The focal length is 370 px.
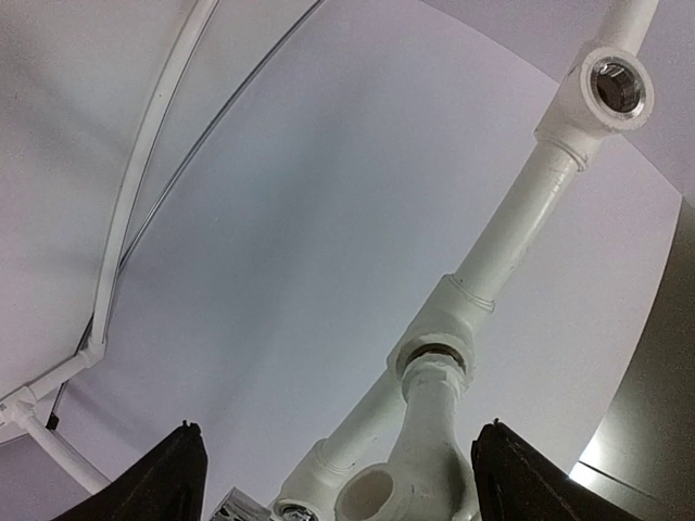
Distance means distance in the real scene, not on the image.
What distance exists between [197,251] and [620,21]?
0.617m

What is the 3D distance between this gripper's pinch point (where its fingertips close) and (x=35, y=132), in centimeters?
38.6

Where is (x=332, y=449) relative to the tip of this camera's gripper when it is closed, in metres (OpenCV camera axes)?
(-0.007, 0.078, 0.142)

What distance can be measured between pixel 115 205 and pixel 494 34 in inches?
31.36

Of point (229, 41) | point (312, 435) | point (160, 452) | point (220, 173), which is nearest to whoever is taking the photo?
point (160, 452)

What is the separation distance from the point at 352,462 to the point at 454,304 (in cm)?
13.9

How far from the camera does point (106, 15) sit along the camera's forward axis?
260 millimetres

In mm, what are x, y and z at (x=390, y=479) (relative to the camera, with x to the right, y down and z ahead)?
(14, 61, 92)

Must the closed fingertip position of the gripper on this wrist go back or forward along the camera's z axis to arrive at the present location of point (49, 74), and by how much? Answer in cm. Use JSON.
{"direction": "forward", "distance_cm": 14.8}

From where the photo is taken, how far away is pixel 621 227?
0.627m

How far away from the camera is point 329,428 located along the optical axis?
0.571 m

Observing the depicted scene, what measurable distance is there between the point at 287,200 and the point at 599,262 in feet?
2.002

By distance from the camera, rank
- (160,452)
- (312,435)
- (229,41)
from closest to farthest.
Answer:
1. (160,452)
2. (229,41)
3. (312,435)

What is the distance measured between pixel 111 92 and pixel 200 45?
0.502 feet

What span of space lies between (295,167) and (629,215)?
0.695m

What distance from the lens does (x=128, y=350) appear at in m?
0.573

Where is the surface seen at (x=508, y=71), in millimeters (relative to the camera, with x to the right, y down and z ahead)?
(354, -398, 659)

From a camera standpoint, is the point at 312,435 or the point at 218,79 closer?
the point at 218,79

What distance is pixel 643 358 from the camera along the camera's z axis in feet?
2.039

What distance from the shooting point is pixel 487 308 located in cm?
18.0

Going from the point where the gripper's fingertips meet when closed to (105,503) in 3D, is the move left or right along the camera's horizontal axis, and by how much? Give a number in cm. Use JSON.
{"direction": "left", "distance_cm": 4.8}

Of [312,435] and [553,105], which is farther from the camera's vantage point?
[312,435]

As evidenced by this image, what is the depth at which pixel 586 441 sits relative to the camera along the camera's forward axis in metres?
0.577

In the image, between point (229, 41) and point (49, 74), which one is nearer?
point (49, 74)

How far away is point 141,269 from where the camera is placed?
58.9 cm

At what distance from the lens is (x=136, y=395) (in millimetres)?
564

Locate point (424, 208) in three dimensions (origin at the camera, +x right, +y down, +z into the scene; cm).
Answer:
(14.3, -8.9, 61.8)
